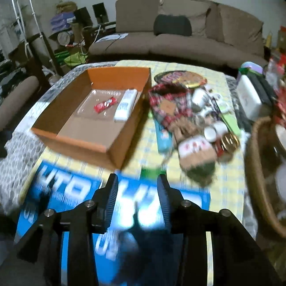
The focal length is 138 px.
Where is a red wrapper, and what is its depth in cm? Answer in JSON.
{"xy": [105, 105], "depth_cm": 41.0}
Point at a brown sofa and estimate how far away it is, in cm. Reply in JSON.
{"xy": [193, 33], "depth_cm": 95.1}
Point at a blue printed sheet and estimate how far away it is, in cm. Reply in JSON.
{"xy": [66, 190], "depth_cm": 21.3}
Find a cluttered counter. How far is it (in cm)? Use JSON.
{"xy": [222, 177], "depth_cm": 25.0}
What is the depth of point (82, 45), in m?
1.108
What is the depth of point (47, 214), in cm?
6.2
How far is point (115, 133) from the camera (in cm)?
34.9
